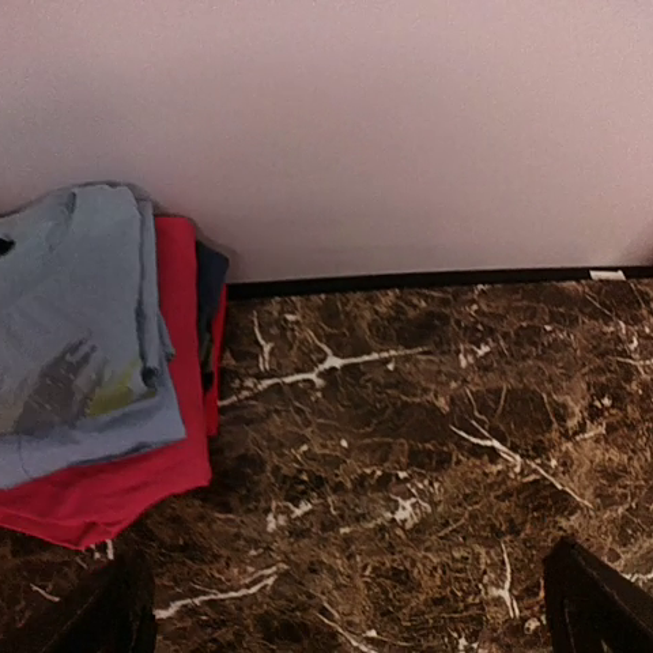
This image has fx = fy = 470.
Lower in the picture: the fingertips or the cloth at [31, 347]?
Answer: the fingertips
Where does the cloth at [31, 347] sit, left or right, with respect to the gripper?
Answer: left
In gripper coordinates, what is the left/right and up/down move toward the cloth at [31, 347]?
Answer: 21.9cm to the left, 3.9cm down
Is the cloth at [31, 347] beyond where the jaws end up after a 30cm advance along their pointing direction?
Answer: no
